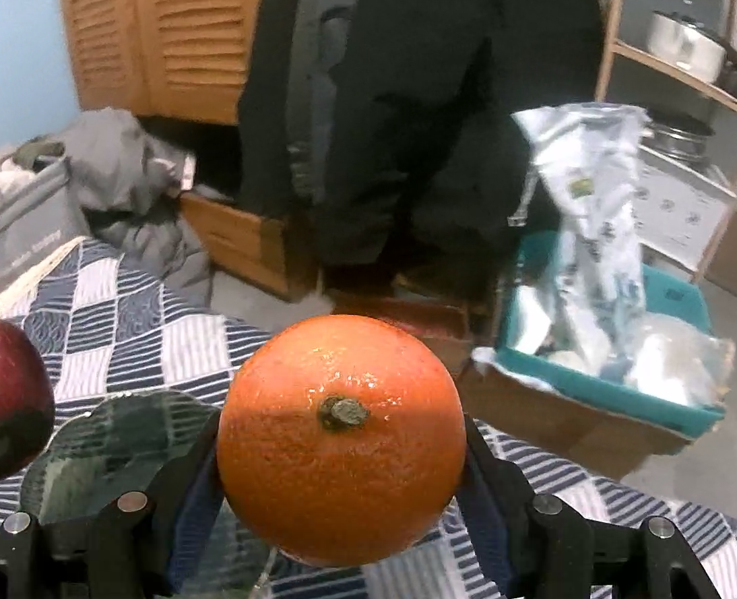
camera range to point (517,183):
0.504 m.
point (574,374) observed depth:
0.448 m.
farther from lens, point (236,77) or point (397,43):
Point (236,77).
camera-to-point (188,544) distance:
0.066 m.
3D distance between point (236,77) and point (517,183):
0.522 m.
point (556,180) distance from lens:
0.427 m.
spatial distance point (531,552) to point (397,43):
0.498 m.
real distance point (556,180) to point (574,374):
0.227 m.
